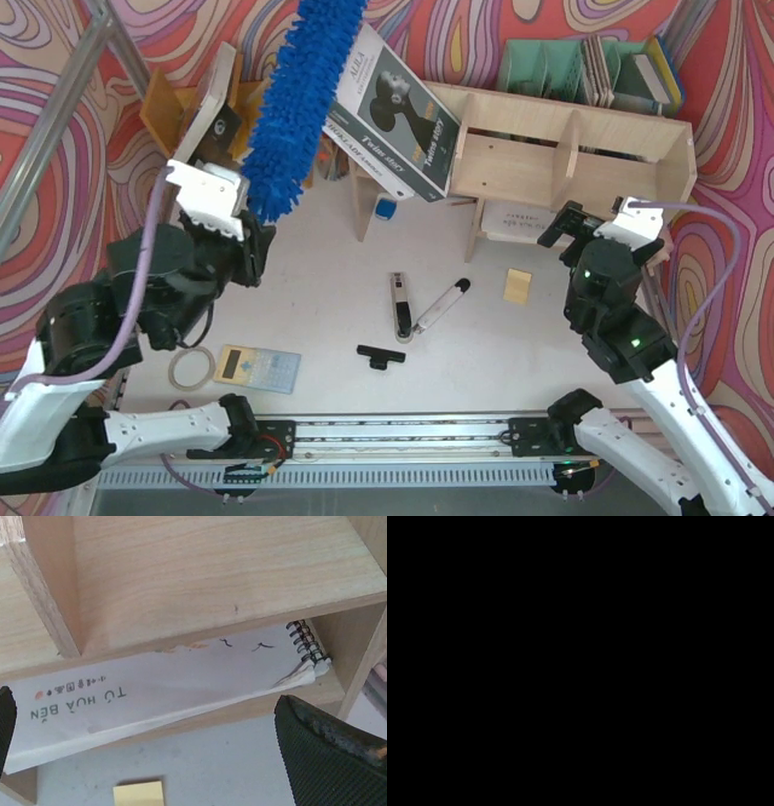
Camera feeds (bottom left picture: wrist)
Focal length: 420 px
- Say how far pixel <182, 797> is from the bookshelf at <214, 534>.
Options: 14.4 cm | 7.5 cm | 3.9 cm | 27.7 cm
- 27.7 cm
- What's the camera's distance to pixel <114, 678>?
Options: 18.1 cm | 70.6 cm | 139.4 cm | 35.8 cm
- 35.8 cm
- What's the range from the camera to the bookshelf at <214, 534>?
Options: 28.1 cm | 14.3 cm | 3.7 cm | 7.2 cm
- 28.1 cm
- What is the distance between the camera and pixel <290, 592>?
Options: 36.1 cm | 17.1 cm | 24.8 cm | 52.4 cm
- 24.8 cm
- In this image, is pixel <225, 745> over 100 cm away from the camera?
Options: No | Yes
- No
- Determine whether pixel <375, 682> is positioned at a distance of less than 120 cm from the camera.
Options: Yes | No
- Yes
